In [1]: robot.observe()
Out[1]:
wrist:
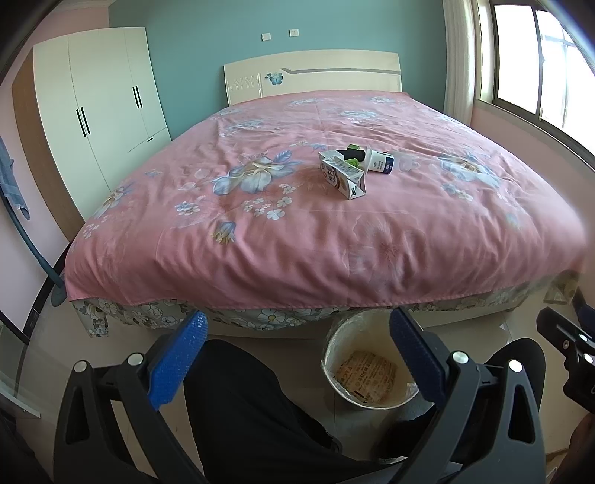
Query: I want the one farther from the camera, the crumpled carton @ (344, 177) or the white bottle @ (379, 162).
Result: the white bottle
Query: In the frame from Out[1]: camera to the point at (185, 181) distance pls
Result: 23.6 inches
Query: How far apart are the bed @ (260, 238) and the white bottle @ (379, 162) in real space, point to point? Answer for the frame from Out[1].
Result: 12.6 inches
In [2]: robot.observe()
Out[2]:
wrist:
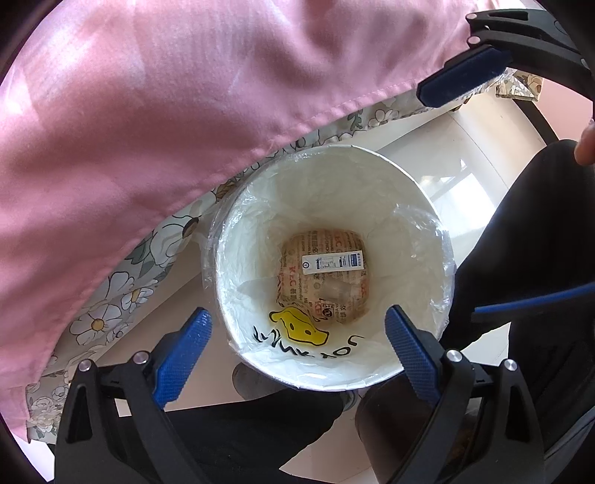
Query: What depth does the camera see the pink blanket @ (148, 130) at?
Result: 2.3 inches
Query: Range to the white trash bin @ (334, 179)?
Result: 11.0 inches
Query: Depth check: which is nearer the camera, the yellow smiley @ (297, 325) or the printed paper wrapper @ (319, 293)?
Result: the yellow smiley
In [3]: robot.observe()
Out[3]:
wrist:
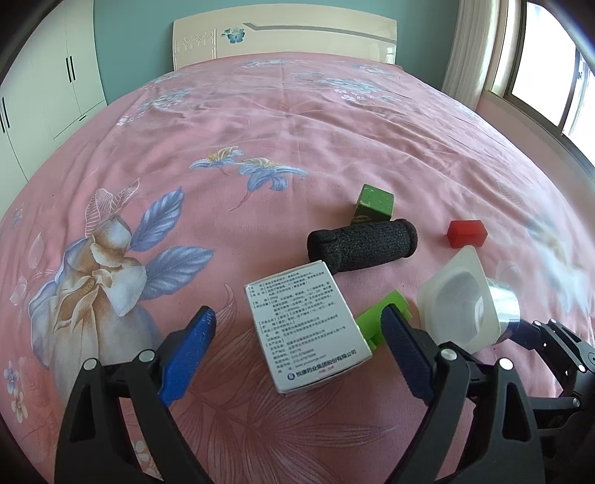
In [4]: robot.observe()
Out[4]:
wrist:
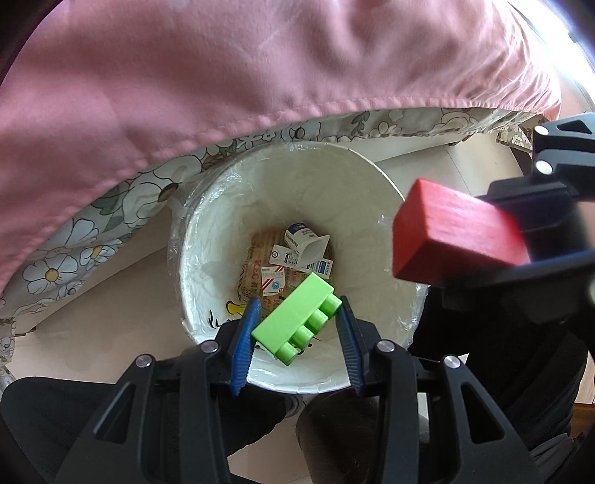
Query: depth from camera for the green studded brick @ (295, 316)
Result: 3.9 inches
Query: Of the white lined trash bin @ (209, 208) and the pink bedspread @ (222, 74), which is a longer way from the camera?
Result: the white lined trash bin
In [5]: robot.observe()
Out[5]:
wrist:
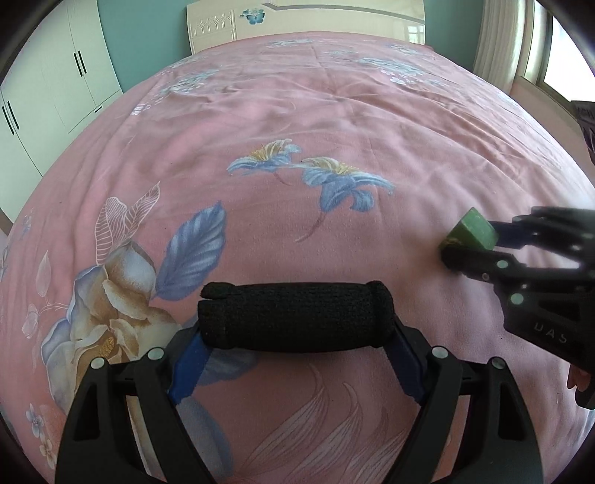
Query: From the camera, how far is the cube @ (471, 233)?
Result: 4.4 inches
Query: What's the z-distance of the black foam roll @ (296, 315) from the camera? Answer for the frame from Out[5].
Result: 3.5 inches
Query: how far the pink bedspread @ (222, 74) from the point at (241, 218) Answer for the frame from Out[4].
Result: 9.3 inches
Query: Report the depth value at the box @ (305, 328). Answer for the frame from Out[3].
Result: 3.8 inches
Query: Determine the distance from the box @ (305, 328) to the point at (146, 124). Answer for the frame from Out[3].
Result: 20.8 inches
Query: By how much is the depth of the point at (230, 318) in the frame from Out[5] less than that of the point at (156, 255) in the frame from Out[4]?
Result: 14.2 inches
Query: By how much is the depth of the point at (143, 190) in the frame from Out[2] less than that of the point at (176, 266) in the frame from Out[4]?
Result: 4.1 inches
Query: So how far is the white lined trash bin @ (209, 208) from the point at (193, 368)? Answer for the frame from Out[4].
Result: 6.6 inches
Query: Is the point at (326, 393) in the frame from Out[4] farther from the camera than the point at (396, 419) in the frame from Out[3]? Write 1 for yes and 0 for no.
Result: 1
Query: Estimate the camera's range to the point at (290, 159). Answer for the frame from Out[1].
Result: 23.4 inches
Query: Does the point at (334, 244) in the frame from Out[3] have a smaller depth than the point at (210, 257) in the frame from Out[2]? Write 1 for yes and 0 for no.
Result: 1
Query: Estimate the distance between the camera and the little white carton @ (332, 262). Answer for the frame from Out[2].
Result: 17.2 inches
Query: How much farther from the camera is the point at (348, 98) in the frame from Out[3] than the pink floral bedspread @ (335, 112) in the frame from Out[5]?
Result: 8.2 inches
